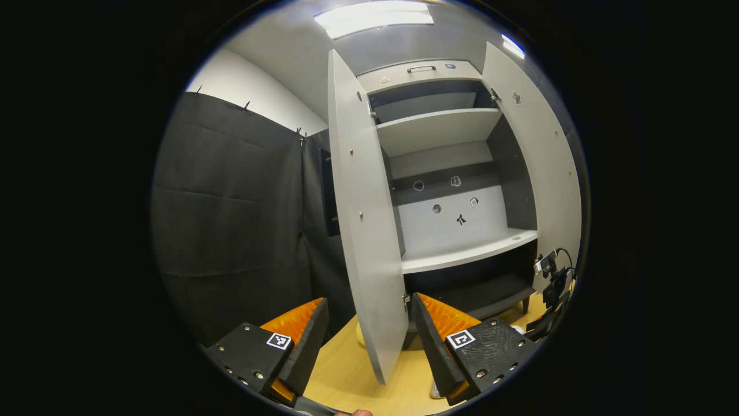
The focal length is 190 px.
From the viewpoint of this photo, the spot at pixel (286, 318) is 0.094 m away.
